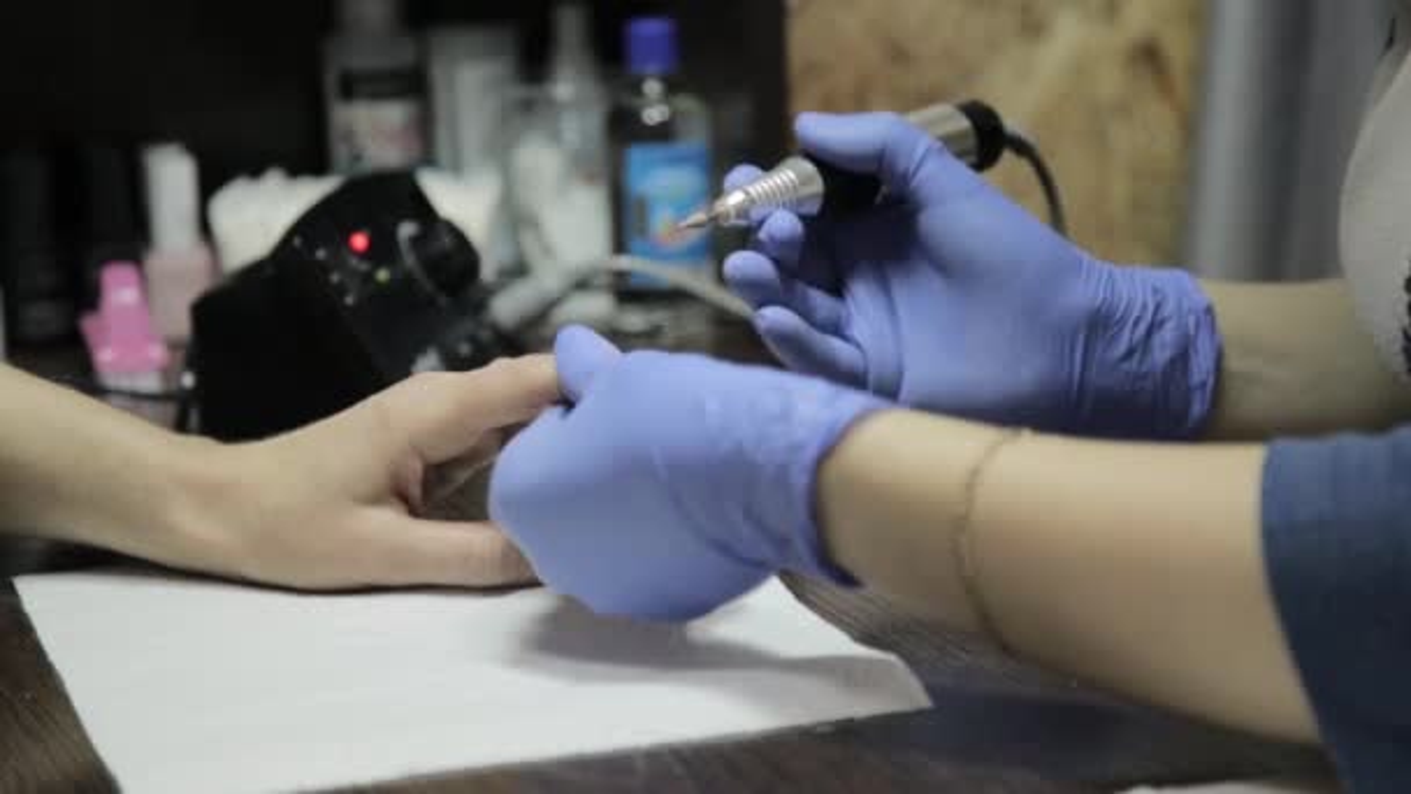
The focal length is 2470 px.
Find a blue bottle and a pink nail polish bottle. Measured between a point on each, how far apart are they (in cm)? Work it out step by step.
Blue bottle: pixel (657, 156), depth ≈ 115.6 cm
Pink nail polish bottle: pixel (175, 240), depth ≈ 113.7 cm
Difference across the image ≈ 22.6 cm
Depth difference = 115.6 − 113.7 = 1.9 cm
Total distance = √(difference across the image² + depth difference²) = √(22.6² + 1.9²) = 22.7 cm
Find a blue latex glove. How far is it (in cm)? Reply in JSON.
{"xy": [971, 300], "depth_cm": 84.7}
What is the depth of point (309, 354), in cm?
96.7
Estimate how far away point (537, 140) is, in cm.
118.3
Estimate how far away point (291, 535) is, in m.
0.81
